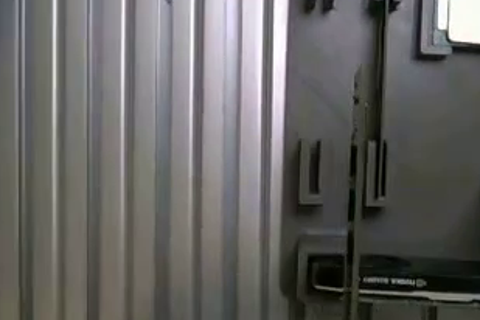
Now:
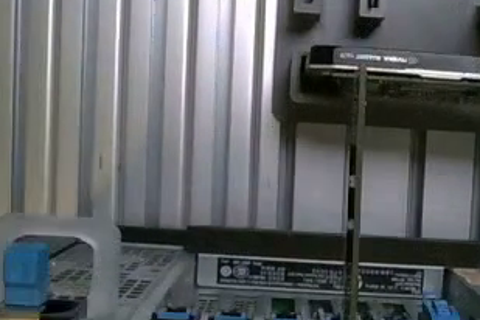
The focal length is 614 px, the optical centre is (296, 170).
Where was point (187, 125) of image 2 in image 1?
[194, 303]
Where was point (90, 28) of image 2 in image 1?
[94, 209]
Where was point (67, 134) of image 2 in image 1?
[74, 315]
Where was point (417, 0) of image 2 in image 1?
[424, 175]
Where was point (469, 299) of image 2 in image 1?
out of view
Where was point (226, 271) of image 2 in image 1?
out of view
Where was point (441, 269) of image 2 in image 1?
out of view
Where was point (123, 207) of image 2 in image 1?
out of view
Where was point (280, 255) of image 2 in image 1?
out of view
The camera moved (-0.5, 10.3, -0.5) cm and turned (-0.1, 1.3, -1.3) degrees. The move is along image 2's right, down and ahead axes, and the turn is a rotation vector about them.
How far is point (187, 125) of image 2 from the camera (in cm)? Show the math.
Same point in image 1: (194, 303)
Lens distortion: small
With the camera's turn undone = (194, 303) rotated by (0.1, -1.3, 1.3) degrees = (177, 300)
Disparity in y = 300 - 125 = 175 px
Pixels from centre = 300 - 170 = 130 px
Depth = (focal length * move down - pixels from centre * move ahead) / disparity = (614 * 10.3 - 130 * (-0.5)) / 175 = (6324.2 - (-65)) / 175 = 6389.2 / 175 = 36.5 cm
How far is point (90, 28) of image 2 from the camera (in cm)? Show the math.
Same point in image 1: (94, 209)
Lens distortion: small
With the camera's turn undone = (94, 209) rotated by (0.1, -1.3, 1.3) degrees = (78, 203)
Disparity in y = 203 - 28 = 175 px
Pixels from centre = 203 - 170 = 33 px
Depth = (focal length * move down - pixels from centre * move ahead) / disparity = (614 * 10.3 - 33 * (-0.5)) / 175 = (6324.2 - (-16.5)) / 175 = 6340.7 / 175 = 36.2 cm
